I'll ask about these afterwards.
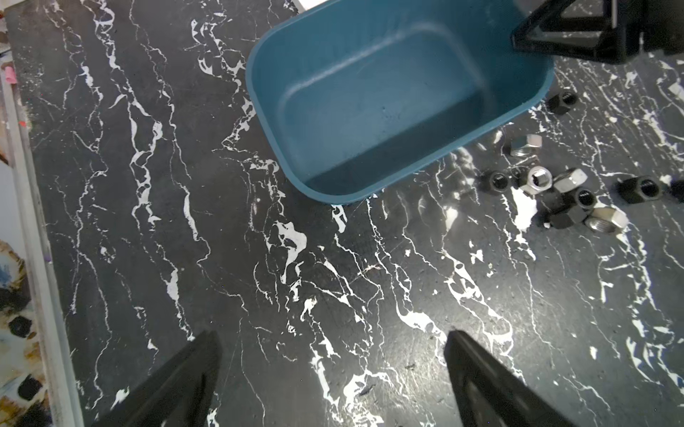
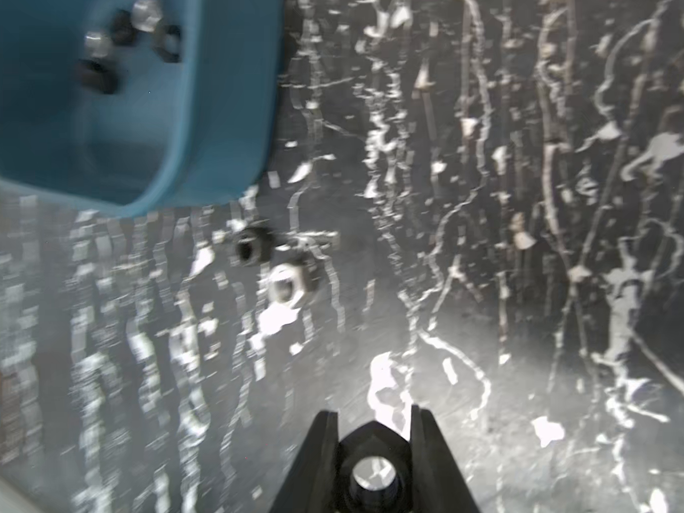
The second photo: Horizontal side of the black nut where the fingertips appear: right
